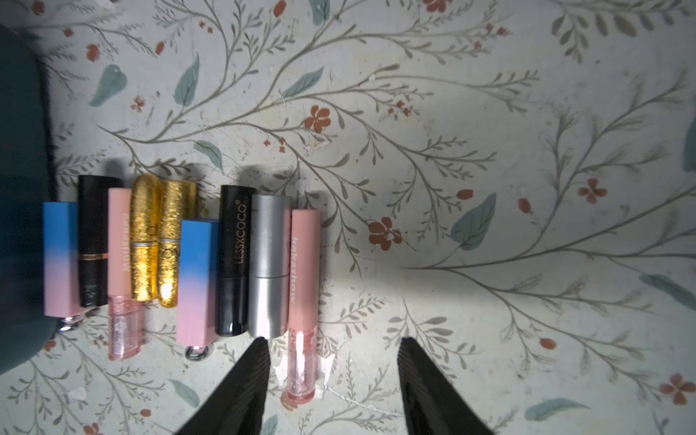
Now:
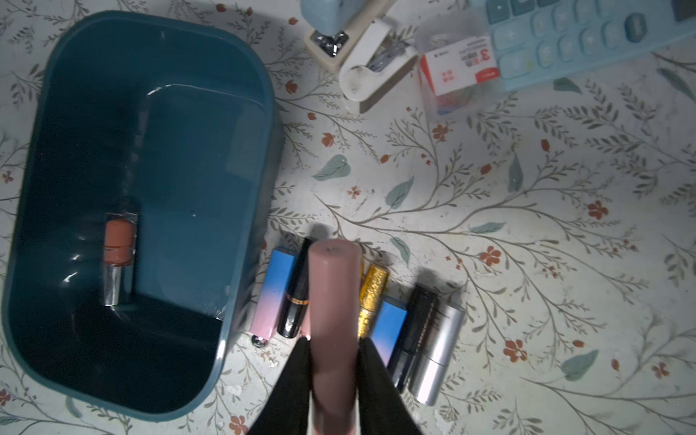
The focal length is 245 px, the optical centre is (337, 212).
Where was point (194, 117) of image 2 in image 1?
out of view
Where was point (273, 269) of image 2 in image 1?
[48, 226]
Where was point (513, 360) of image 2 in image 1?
[386, 247]
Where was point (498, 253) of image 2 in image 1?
[326, 112]
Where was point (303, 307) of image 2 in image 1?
[103, 262]
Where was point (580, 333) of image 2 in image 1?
[463, 179]
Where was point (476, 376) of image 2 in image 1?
[344, 285]
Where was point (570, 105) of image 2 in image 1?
out of view
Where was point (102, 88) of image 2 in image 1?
out of view
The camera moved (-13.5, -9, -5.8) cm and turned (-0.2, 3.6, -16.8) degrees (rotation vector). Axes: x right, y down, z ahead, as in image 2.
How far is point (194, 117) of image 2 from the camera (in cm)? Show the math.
In image 1: out of view, so can't triangulate
Depth ~ 22.3 cm
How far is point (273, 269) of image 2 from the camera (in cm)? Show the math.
In image 1: (48, 226)
Lens distortion: small
Without the rotation = (48, 226) rotated by (0.2, -3.6, 16.8) degrees = (18, 133)
Shift in x = 18 - 273 = -255 px
Pixels from centre = 18 - 337 = -319 px
Depth = (focal length * move right - pixels from centre * move ahead) / shift = (245 * (-13.5) - (-319) * (-5.8)) / (-255) = (-3307.5 - 1850.2) / (-255) = -5157.7 / (-255) = 20.2 cm
